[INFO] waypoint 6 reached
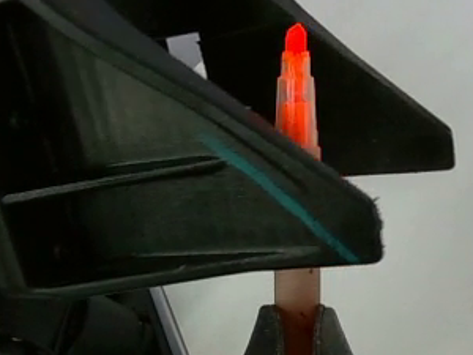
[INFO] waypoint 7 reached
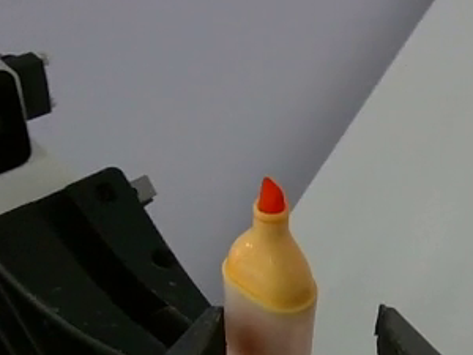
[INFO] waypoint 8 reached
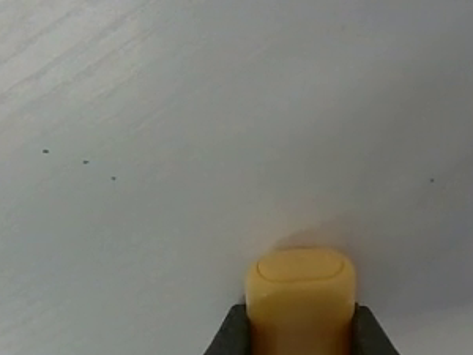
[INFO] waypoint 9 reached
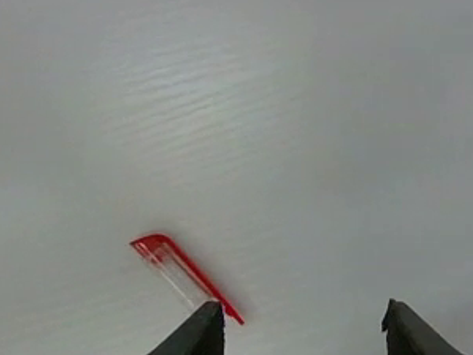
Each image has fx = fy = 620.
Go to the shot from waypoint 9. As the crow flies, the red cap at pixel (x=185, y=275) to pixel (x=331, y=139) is 0.076 metres.
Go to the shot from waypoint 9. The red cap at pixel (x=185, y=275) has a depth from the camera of 0.237 metres.
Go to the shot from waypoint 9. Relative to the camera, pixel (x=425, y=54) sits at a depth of 0.233 metres.
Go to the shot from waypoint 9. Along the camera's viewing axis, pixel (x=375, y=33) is 0.236 metres out.
